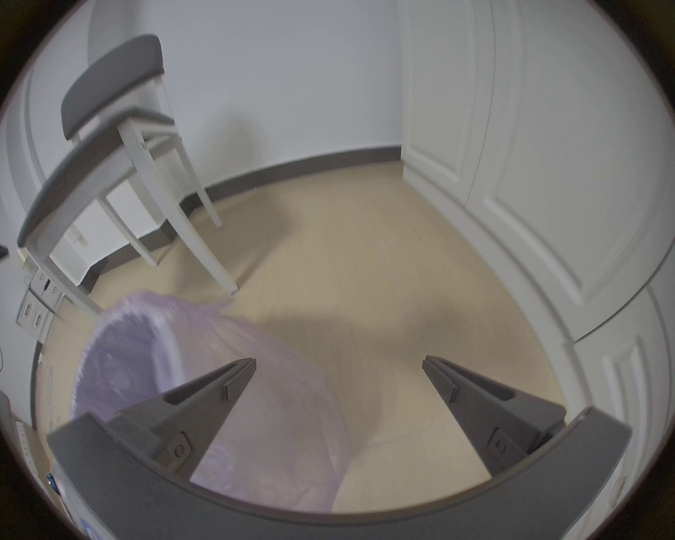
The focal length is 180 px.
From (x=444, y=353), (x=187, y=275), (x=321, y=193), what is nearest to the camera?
(x=444, y=353)

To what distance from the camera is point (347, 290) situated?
0.388 metres

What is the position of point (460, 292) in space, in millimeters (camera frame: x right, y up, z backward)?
(268, -47, -350)

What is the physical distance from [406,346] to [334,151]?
860mm

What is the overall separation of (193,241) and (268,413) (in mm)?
336

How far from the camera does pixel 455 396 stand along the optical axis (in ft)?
0.210

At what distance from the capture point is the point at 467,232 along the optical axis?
1.440 ft

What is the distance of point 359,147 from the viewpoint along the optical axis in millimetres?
777

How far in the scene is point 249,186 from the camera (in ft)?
2.655

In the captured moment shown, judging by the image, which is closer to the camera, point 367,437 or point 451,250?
point 367,437

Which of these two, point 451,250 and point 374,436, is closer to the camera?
point 374,436

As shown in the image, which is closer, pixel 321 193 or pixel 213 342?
pixel 213 342

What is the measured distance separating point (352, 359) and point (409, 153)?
27.62 inches

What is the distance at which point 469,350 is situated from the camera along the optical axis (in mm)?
271

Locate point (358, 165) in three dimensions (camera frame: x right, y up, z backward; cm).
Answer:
(10.7, 53.3, -84.5)

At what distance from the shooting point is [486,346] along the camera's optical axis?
268mm

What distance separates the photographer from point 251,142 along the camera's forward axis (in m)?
0.661

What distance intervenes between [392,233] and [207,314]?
1.714 ft

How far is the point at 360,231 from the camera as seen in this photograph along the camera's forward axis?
0.512 metres

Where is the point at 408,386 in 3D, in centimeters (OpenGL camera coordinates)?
(11.6, -18.7, -25.4)

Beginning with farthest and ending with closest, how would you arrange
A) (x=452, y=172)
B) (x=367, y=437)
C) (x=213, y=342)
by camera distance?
1. (x=452, y=172)
2. (x=213, y=342)
3. (x=367, y=437)

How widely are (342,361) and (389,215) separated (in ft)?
1.465

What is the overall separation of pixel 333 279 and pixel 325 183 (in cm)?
53.0
